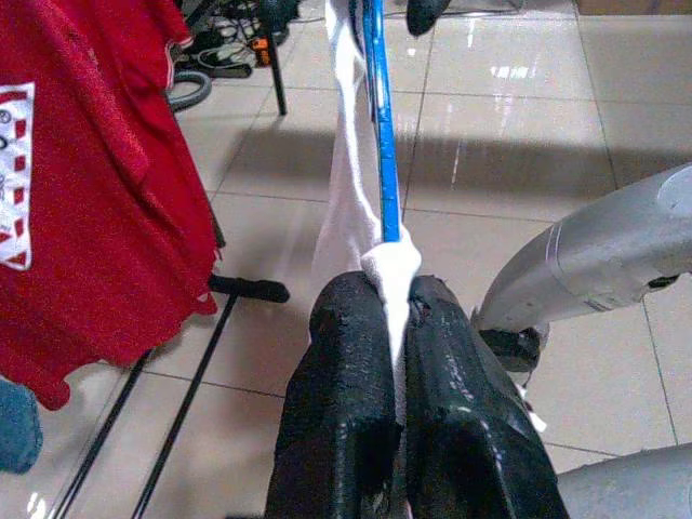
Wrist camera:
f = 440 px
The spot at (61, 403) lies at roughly 79.5 cm from the camera.
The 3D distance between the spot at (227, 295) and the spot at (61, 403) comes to 41.4 cm.
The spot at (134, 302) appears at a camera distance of 73.9 cm.
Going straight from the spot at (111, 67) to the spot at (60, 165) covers 15.7 cm.
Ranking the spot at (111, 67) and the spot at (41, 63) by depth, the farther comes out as the spot at (111, 67).
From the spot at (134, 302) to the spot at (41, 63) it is 40.2 cm.
